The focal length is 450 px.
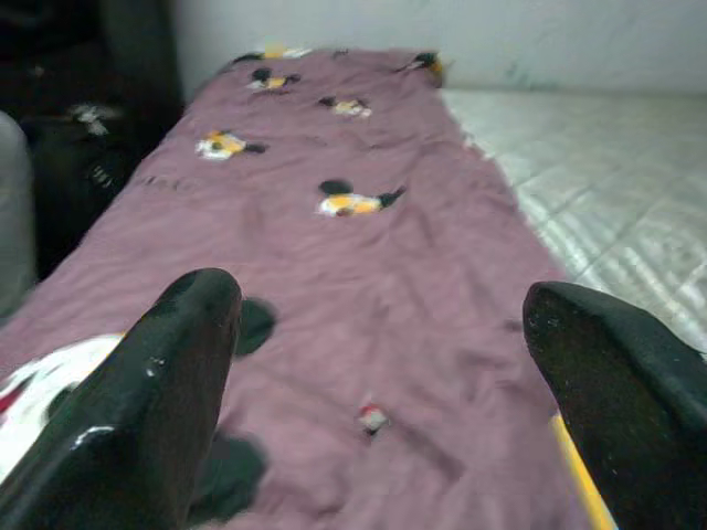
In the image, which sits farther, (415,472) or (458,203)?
(458,203)

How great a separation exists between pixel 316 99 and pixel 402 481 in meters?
0.94

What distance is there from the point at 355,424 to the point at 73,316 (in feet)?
1.02

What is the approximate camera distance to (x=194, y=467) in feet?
0.25

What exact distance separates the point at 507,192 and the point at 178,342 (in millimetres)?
725

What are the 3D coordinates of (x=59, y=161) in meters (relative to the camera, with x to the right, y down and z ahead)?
(-0.590, -0.204, 0.890)

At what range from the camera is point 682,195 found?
759 mm

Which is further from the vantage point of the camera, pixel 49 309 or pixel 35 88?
pixel 35 88

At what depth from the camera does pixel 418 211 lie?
64.2cm

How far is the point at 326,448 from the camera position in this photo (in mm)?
312

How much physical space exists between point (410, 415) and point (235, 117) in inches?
31.77

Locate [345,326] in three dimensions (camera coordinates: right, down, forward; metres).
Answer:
(-0.010, 0.060, 0.429)

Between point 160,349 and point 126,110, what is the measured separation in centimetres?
108.9

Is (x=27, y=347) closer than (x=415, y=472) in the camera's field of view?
No

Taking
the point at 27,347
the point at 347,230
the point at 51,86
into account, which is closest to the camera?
the point at 27,347

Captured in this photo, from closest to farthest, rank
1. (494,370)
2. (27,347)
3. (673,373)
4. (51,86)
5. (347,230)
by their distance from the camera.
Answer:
1. (673,373)
2. (494,370)
3. (27,347)
4. (347,230)
5. (51,86)

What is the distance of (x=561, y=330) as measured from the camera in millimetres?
87

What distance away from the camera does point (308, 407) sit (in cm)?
34.5

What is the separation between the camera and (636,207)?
0.72 metres

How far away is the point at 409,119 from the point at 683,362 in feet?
3.17

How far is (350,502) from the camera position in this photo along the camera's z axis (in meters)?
0.24

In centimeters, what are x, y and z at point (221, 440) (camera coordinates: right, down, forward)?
(-9.7, 12.8, 32.4)

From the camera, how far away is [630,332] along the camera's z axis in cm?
7.0
